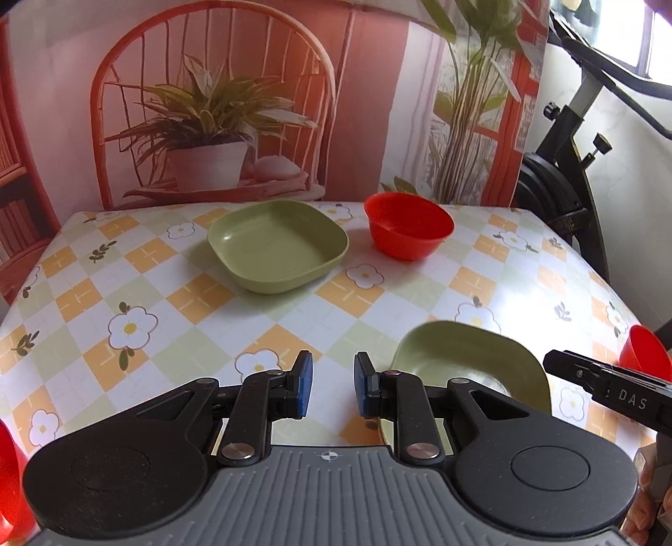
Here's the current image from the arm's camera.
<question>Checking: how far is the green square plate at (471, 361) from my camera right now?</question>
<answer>about 26.8 centimetres</answer>
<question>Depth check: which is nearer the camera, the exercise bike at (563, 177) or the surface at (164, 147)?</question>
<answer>the surface at (164, 147)</answer>
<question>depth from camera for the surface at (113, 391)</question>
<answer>about 21.5 centimetres</answer>
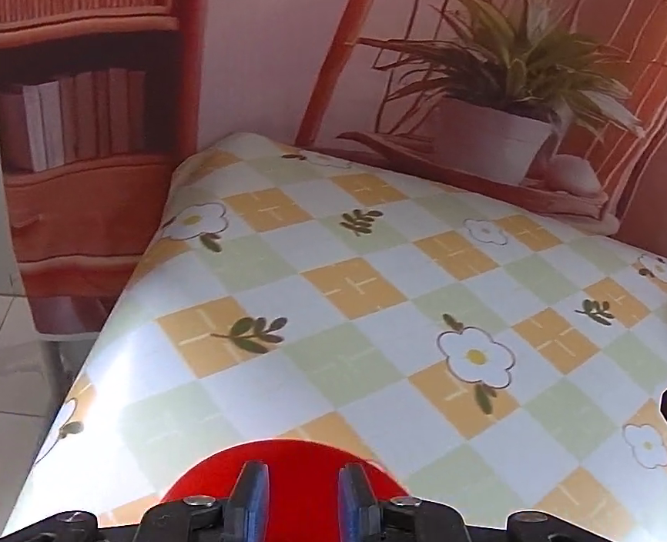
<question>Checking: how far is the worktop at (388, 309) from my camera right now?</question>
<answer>about 40.0 centimetres</answer>
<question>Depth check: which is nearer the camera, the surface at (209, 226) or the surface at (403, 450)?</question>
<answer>the surface at (403, 450)</answer>
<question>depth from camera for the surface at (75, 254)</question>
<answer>about 62.9 centimetres</answer>
